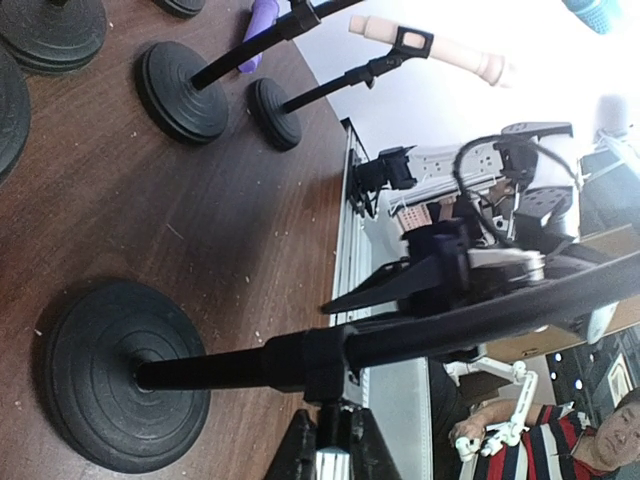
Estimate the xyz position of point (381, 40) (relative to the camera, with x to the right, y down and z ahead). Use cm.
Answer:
(6.5, -25.7, 35.5)

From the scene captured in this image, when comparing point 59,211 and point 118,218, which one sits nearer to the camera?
point 59,211

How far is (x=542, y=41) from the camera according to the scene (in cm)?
60.3

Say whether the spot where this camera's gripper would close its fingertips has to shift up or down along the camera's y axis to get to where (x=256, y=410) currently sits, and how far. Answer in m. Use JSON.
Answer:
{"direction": "down", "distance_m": 0.082}

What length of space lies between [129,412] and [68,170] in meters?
0.15

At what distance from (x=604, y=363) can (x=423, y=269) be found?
3765mm

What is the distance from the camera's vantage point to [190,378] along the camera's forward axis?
0.14 metres

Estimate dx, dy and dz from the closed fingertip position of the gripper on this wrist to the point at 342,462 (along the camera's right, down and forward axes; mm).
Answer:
(15, 201, 256)

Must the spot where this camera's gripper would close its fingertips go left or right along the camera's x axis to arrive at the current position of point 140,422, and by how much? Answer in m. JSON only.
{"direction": "left", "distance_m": 0.103}

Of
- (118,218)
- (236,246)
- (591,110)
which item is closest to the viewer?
(118,218)

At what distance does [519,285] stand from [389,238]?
28.89 inches

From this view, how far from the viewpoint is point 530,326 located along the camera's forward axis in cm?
8.6

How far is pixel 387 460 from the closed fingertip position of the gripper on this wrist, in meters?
0.03

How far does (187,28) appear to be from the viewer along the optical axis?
30.3 cm

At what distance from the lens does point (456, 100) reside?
2.526 feet

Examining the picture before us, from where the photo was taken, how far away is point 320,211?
0.51 metres

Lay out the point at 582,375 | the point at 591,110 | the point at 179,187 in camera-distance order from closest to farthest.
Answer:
the point at 179,187, the point at 591,110, the point at 582,375

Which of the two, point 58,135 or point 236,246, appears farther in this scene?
point 236,246

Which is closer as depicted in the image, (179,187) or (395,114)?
(179,187)

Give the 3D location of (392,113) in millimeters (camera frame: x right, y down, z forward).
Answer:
(166, -357, 820)

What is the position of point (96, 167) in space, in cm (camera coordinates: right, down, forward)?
(-15.2, -5.4, 18.1)

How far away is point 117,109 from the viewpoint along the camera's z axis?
0.669 feet

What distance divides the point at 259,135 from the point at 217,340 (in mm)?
263

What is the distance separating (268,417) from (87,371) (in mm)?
175

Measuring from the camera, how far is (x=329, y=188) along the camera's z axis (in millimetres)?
574

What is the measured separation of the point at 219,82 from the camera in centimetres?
31.4

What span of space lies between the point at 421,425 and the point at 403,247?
521mm
